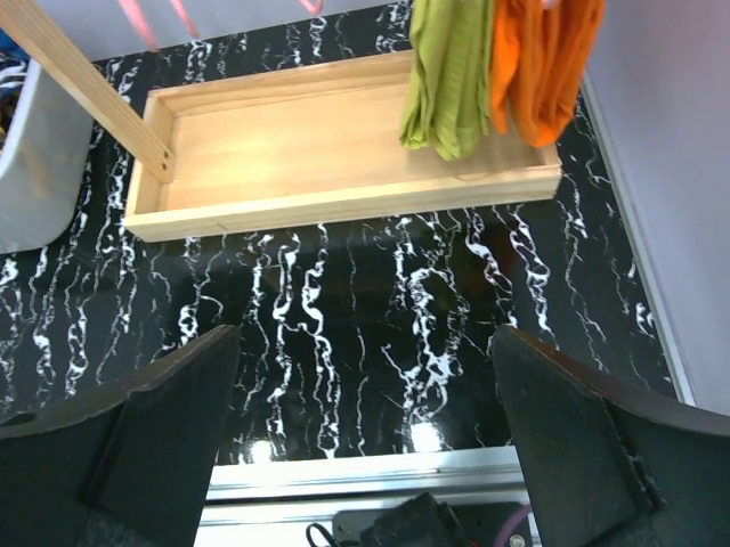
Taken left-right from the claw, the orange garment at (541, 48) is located 14 cm to the right.
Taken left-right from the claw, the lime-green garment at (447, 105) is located 7 cm to the right.
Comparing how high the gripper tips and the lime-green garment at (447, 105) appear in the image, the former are lower.
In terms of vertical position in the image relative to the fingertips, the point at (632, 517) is further down.
